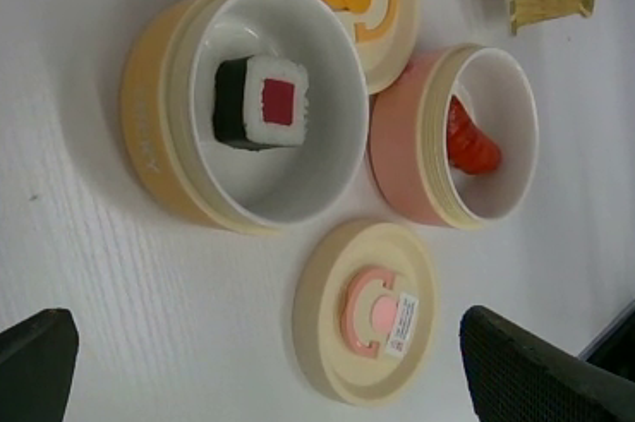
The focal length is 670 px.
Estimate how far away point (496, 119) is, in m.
0.450
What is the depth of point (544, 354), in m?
0.111
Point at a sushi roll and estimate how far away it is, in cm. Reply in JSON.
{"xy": [258, 88], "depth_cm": 30.9}
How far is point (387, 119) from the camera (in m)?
0.403
